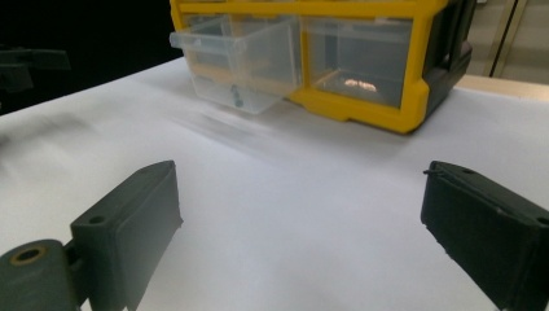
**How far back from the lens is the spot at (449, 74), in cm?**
Approximately 28.1 centimetres.

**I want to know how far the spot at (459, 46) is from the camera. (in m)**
It's 0.278 metres away.

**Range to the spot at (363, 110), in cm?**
28.6 centimetres.

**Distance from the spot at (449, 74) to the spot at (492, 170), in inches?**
Roughly 4.3 inches in a straight line.

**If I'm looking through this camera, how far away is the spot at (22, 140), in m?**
Approximately 0.367 metres.

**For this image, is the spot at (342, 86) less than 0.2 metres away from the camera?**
no

